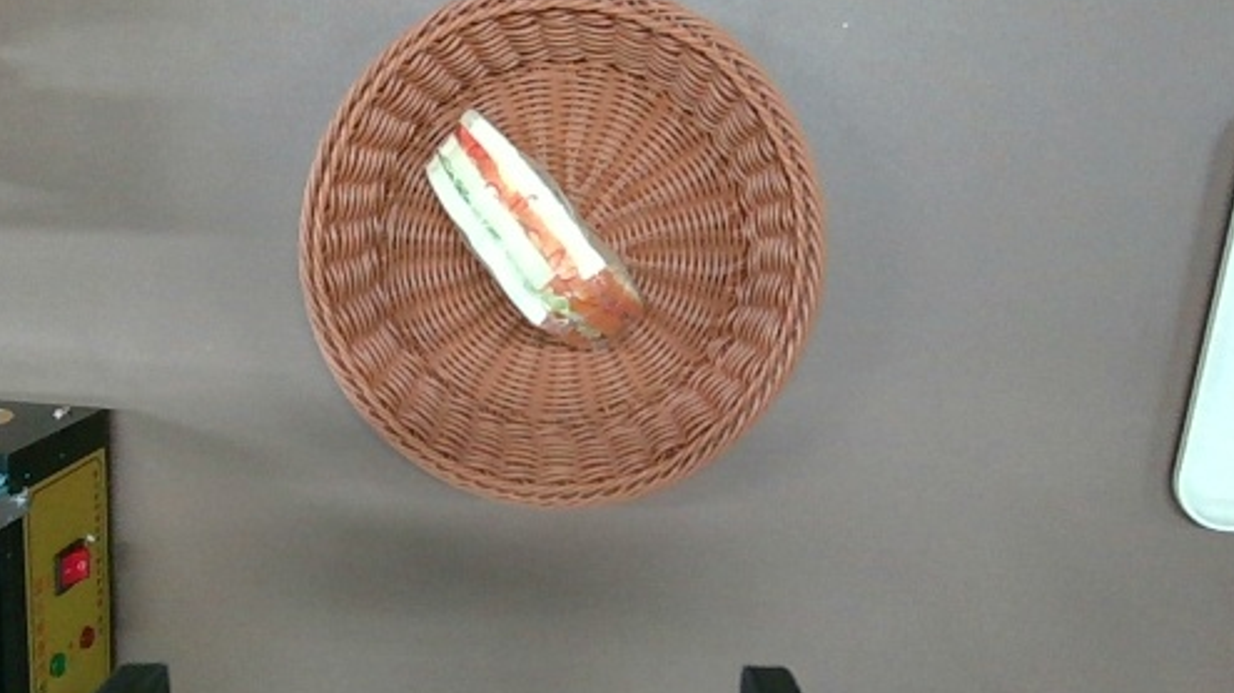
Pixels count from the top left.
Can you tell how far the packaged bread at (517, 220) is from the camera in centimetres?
49.6 cm

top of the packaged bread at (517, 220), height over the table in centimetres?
13.3 cm

